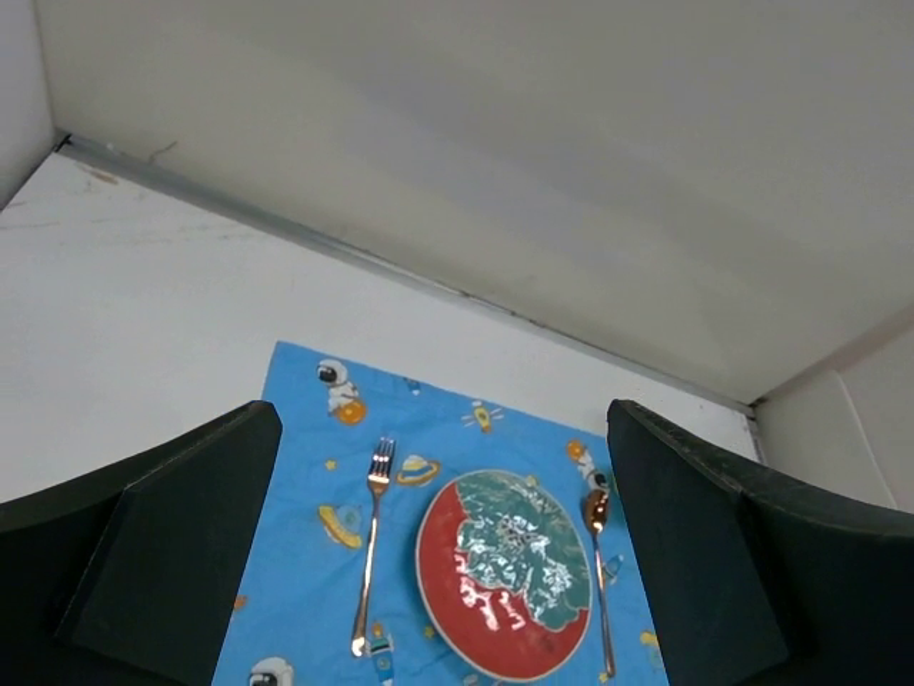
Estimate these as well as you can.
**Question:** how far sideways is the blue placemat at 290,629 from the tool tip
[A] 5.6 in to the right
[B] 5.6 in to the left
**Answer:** [B]

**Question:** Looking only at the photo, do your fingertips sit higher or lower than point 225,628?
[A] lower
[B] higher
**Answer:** [B]

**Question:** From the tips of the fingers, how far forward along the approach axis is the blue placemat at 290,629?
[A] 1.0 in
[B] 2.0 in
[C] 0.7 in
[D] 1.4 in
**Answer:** [D]

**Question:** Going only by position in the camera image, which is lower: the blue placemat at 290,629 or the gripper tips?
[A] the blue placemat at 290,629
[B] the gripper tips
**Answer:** [A]

